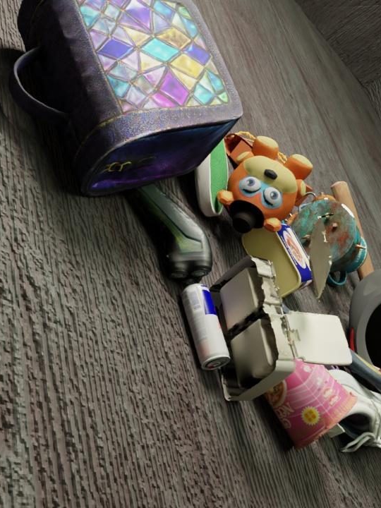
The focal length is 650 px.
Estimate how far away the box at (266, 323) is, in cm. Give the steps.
Edges: (241, 259), (284, 379)
Real size across the line of sight ~ 14.1 cm
Size in the image = sqrt((284 - 241)**2 + (379 - 259)**2) = 127 px
Distance = focal length * real size / size in the image = 650 * 14.1 / 127 = 72.2 cm
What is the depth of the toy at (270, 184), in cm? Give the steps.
Edges: (300, 155), (235, 230)
Real size across the line of sight ~ 14.4 cm
Size in the image = sqrt((300 - 235)**2 + (230 - 155)**2) = 99 px
Distance = focal length * real size / size in the image = 650 * 14.4 / 99 = 94.5 cm
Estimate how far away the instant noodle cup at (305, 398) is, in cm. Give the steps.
Edges: (349, 392), (294, 448)
Real size across the line of sight ~ 9.4 cm
Size in the image = sqrt((349 - 294)**2 + (448 - 392)**2) = 78 px
Distance = focal length * real size / size in the image = 650 * 9.4 / 78 = 78.3 cm
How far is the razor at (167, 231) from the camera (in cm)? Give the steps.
Edges: (151, 183), (199, 281)
Real size across the line of sight ~ 12.6 cm
Size in the image = sqrt((199 - 151)**2 + (281 - 183)**2) = 109 px
Distance = focal length * real size / size in the image = 650 * 12.6 / 109 = 75.1 cm
